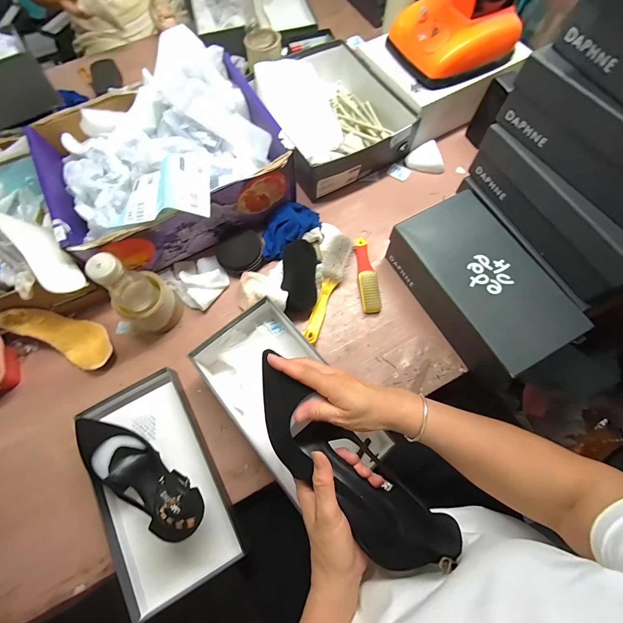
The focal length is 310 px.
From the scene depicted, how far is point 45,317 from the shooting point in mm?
551

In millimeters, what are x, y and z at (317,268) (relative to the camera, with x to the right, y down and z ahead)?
(11, -82, 600)

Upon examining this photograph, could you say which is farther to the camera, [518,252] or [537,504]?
[518,252]

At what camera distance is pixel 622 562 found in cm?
22.1

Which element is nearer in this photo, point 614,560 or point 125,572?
point 614,560

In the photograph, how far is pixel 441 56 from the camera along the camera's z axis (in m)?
0.60

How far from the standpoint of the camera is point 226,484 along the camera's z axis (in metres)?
0.48

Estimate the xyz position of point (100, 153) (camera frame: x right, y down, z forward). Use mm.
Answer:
(-387, -289, 571)

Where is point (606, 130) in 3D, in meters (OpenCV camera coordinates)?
(0.355, -0.218, 0.389)

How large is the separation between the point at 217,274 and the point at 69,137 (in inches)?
15.49

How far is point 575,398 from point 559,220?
585mm

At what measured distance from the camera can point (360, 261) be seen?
0.63m

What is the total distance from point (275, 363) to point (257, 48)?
0.78 m

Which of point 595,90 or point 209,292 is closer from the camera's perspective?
point 595,90

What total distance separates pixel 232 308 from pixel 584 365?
2.888 ft

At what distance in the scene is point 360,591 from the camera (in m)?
0.30

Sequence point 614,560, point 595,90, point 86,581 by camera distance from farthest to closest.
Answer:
1. point 86,581
2. point 595,90
3. point 614,560

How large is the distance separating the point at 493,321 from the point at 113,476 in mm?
615

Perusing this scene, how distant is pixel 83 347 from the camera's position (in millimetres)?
564

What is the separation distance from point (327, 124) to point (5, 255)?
62.8 cm

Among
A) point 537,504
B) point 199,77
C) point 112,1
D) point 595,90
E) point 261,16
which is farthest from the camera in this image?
point 112,1

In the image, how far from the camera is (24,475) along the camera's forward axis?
0.49m

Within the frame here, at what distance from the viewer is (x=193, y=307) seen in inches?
23.13
